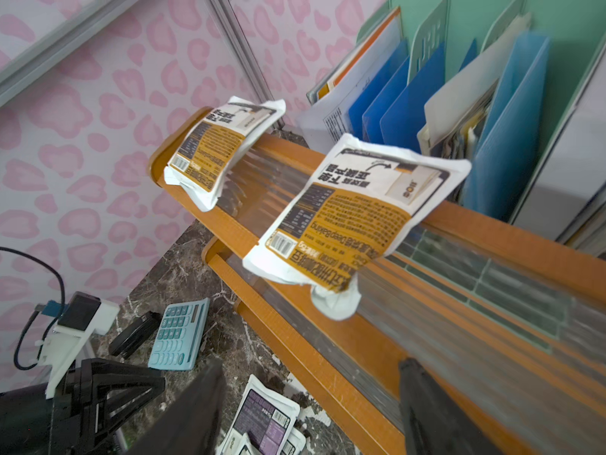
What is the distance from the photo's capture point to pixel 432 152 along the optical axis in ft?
0.824

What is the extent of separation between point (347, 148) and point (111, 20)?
1.739ft

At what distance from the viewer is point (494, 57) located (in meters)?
0.249

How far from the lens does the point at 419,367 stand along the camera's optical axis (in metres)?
0.086

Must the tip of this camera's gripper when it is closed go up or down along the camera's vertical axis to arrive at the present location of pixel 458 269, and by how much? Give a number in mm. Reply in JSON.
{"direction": "up", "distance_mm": 29}

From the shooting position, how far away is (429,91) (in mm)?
354

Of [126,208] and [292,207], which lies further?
[126,208]

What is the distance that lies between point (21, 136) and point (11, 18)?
167 mm

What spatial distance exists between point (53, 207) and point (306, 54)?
1.950 feet

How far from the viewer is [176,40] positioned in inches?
21.96

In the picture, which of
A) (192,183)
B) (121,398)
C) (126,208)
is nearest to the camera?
(192,183)

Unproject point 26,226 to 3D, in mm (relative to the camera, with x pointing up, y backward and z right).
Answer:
(2, -510, -538)

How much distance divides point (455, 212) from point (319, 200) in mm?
83

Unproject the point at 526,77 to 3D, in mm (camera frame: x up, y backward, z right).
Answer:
(118, -209, 189)

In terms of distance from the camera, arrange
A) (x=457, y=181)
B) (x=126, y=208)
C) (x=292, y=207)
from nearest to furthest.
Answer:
(x=457, y=181), (x=292, y=207), (x=126, y=208)

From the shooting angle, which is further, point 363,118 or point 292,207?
point 363,118

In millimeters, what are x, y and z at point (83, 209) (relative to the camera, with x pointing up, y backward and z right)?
(36, -563, -474)

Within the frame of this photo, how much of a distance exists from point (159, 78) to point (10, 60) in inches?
8.57

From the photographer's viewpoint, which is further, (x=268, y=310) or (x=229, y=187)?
(x=268, y=310)

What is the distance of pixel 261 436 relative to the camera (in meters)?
0.395

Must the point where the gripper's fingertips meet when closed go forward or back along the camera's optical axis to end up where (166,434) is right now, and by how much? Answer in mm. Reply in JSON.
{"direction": "back", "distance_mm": 32}

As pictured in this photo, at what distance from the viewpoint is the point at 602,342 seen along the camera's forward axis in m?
0.107

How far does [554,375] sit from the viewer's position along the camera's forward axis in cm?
10.4

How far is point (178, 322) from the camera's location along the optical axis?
527mm

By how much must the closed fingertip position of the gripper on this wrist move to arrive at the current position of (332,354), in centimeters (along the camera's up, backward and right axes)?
(-7.2, -16.9, 2.8)

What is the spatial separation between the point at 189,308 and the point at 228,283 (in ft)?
0.769

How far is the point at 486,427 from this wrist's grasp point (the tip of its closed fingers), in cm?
7.6
